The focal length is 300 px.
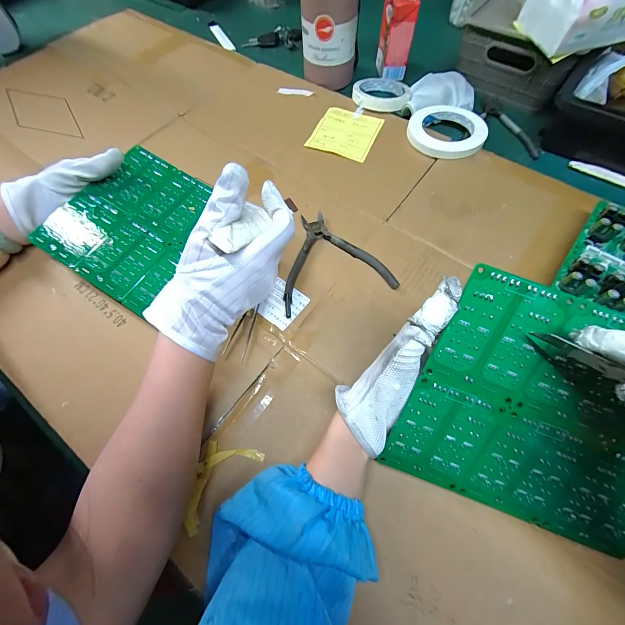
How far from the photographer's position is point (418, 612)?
0.23m

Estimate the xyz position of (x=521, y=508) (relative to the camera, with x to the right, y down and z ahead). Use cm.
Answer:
(17.0, 15.9, 24.6)

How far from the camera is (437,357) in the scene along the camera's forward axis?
0.22 m

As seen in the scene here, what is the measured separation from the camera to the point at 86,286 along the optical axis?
361 millimetres

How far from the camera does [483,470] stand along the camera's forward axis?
0.793 feet

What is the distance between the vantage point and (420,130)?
1.482ft

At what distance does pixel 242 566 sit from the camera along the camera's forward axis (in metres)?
0.21

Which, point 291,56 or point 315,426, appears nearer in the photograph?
point 315,426

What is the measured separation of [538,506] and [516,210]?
0.34 meters

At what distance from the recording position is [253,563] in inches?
8.16

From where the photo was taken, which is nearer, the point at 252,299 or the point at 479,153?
the point at 252,299

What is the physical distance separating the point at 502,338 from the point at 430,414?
0.252ft

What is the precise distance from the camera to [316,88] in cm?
52.6

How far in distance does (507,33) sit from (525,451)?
577 mm

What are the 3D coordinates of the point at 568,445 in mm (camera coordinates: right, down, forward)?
(190, 99, 225)

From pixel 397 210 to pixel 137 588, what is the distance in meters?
0.45

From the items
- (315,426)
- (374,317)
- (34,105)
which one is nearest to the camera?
(315,426)

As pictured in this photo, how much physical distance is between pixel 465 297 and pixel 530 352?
0.06 metres

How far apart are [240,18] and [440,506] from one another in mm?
962

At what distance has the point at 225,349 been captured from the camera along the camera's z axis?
0.33 metres

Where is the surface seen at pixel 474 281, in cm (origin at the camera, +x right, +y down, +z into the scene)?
(11.0, -2.1, 20.7)

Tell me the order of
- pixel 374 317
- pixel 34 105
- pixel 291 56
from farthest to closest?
pixel 291 56 > pixel 34 105 > pixel 374 317
